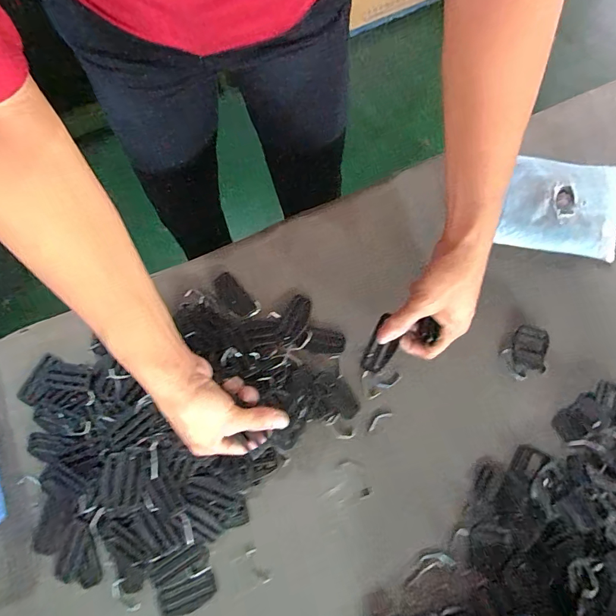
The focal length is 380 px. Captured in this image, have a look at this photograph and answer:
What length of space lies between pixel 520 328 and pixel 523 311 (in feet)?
0.071

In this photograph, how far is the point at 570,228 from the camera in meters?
0.429

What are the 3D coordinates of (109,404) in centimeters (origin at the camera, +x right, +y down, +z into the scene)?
(-21.7, 10.5, 41.6)

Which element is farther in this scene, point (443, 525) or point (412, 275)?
point (412, 275)

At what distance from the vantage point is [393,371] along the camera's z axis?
424 millimetres

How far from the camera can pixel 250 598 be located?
1.244 feet

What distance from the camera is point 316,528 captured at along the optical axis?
39.0 cm

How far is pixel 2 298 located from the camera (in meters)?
1.264

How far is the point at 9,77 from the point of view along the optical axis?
0.230 m

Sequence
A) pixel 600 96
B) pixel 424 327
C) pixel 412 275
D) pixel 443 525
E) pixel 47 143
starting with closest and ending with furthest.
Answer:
pixel 47 143 → pixel 424 327 → pixel 443 525 → pixel 412 275 → pixel 600 96

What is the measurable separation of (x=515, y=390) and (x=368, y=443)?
0.173 meters

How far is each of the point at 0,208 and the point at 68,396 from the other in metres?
0.250

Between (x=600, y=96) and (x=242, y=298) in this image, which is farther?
(x=600, y=96)

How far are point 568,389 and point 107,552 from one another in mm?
516

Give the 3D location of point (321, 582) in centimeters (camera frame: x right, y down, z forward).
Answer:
(1.4, 27.2, 37.8)

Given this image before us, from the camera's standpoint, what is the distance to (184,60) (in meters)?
0.436

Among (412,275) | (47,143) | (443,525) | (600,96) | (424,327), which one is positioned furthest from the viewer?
(600,96)

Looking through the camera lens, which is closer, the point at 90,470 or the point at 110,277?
the point at 110,277

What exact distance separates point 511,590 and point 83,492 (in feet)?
1.429

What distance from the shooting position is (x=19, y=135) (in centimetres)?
24.0

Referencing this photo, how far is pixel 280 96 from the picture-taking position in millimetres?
504

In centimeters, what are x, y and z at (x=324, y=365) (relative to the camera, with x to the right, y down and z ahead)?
(1.9, 6.4, 42.7)

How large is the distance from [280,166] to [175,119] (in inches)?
6.31
